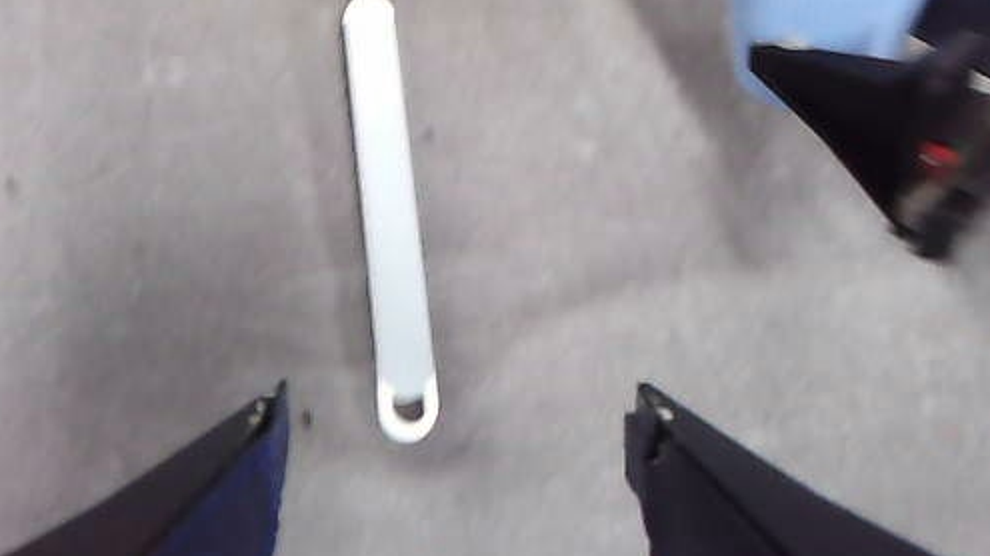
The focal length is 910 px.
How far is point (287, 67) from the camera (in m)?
0.347
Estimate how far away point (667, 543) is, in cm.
11.6
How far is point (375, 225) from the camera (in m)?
0.309
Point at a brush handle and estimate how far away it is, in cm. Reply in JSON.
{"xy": [387, 177], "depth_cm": 31.5}
